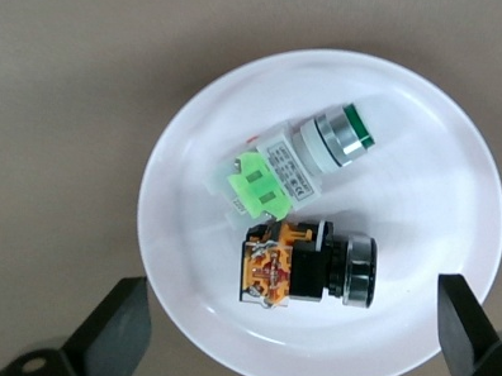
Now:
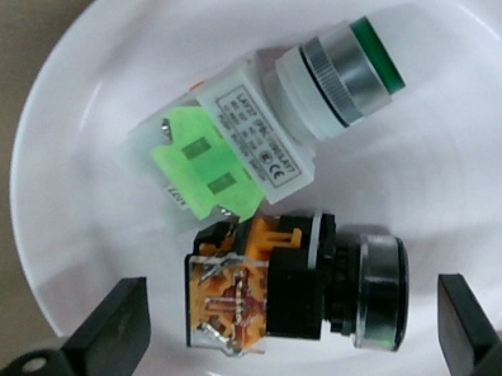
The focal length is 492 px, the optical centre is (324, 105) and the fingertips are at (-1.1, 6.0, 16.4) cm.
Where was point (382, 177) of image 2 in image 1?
[362, 196]
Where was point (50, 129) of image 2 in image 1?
[162, 166]
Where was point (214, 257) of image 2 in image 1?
[260, 243]
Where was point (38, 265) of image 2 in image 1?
[149, 246]
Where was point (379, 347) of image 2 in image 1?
[358, 305]
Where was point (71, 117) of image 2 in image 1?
[174, 158]
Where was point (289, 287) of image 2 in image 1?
[304, 262]
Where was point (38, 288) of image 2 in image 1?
[147, 262]
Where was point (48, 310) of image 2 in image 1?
[151, 276]
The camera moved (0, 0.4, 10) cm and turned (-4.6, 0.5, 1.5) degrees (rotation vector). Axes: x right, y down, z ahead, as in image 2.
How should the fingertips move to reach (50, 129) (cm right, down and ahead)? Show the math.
In image 1: (162, 166)
Lens distortion: small
With the camera's turn undone = (162, 166) rotated by (4.6, -0.5, -1.5) degrees = (160, 131)
Parallax in x = 160 - 50 = 110 px
Pixels from centre = 160 - 324 = -164 px
Depth = (focal length × move right - pixels from centre × move ahead) / parallax = (492 × 0 - (-164) × 10) / 110 = (0 - (-1640)) / 110 = 1640 / 110 = 14.9 cm
Right of the camera = (x - centre x) × depth / focal length = (50 - 324) × 14.9 / 492 = -8.3 cm
Down from the camera = (y - centre y) × depth / focal length = (129 - 105) × 14.9 / 492 = 0.7 cm
Offset = (right, down, depth) - fingertips = (-8.3, 0.7, 14.9) - (-1.1, 6.0, 16.4) = (-7.2, -5.3, -1.5) cm
Between the fingers? no
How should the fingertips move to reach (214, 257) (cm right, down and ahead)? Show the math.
In image 1: (260, 243)
Lens distortion: small
With the camera's turn undone = (260, 243) rotated by (4.6, -0.5, -1.5) degrees = (260, 203)
Parallax in y = 203 - 257 = -54 px
Pixels from centre = 203 - 105 = 98 px
Depth = (focal length × move down - pixels from centre × move ahead) / parallax = (492 × 0.4 - 98 × 10) / (-54) = (196.8 - 980) / (-54) = -783.2 / (-54) = 14.5 cm
Right of the camera = (x - centre x) × depth / focal length = (214 - 324) × 14.5 / 492 = -3.2 cm
Down from the camera = (y - centre y) × depth / focal length = (257 - 105) × 14.5 / 492 = 4.5 cm
Offset = (right, down, depth) - fingertips = (-3.2, 4.5, 14.5) - (-1.1, 6.0, 16.4) = (-2.1, -1.5, -1.9) cm
Between the fingers? maybe
